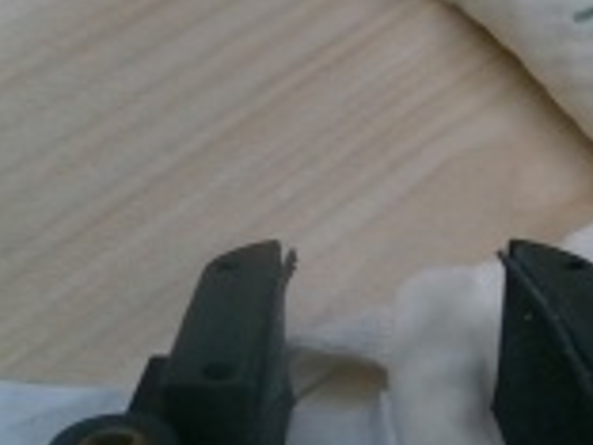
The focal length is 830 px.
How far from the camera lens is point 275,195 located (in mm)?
131

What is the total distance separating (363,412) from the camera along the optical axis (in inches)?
4.29

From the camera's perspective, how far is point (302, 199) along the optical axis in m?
0.132

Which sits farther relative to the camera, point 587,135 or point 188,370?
point 587,135

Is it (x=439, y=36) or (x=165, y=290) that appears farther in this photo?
(x=439, y=36)

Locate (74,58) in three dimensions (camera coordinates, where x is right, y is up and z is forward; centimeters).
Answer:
(-3.7, 2.7, 14.1)

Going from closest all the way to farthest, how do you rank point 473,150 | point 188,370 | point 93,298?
point 188,370 < point 93,298 < point 473,150

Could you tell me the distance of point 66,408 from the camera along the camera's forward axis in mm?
109

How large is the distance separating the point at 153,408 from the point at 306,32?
9.1 centimetres

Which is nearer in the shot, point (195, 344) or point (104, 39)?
point (195, 344)

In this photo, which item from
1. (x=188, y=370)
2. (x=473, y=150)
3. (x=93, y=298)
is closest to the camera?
(x=188, y=370)

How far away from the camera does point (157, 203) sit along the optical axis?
0.128m

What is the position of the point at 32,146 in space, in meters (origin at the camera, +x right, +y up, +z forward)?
(-0.041, 0.012, 0.131)

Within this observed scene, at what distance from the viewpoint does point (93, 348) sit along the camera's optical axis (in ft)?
0.374

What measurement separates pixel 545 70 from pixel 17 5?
0.306 ft

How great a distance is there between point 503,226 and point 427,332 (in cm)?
3.0

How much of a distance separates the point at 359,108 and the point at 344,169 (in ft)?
0.044

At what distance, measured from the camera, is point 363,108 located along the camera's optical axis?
0.470 ft

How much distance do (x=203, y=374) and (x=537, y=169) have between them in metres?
0.086

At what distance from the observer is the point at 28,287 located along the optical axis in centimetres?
11.8

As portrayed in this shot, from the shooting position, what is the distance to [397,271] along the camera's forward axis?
126 mm

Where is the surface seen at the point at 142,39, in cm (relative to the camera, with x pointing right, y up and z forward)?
(-2.7, 3.1, 14.5)

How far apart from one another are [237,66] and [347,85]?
1.9 cm
